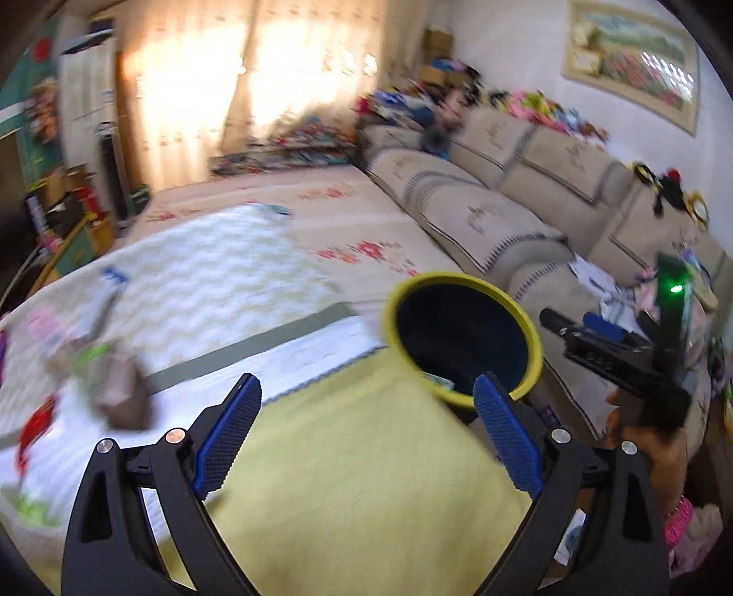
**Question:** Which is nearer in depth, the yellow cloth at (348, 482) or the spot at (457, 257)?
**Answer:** The yellow cloth at (348, 482)

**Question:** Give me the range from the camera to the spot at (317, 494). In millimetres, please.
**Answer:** 175 millimetres

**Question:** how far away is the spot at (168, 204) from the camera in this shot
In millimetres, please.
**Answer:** 1716 millimetres

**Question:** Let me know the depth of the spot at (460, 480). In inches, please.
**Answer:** 7.5 inches

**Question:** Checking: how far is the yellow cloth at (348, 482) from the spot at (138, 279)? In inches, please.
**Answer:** 14.6 inches

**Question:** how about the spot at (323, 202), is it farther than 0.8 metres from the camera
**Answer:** Yes

